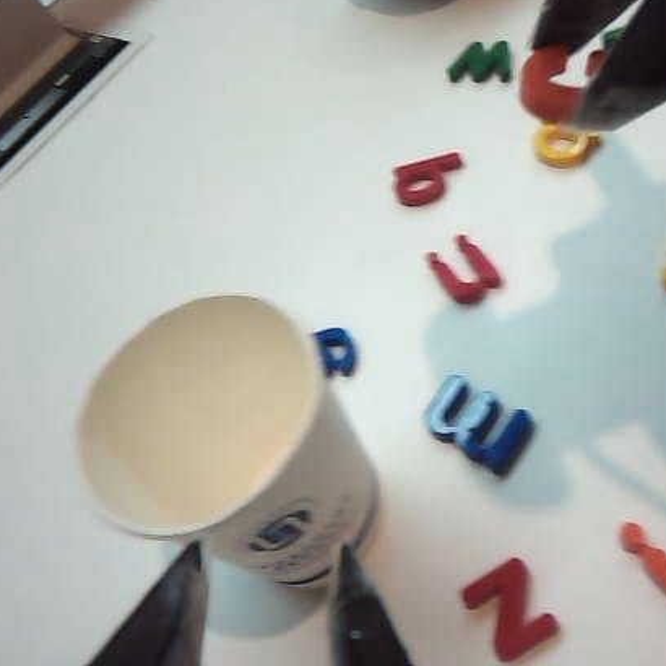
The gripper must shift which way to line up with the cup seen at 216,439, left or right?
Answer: I'm going with left.
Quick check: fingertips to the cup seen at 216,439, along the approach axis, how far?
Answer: 13 centimetres more.
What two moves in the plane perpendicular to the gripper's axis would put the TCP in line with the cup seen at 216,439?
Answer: Move 3 centimetres to the left and 9 centimetres down.
